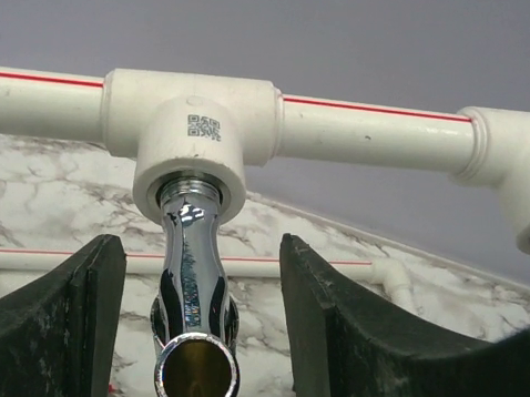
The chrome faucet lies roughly 3 centimeters from the fingertips.
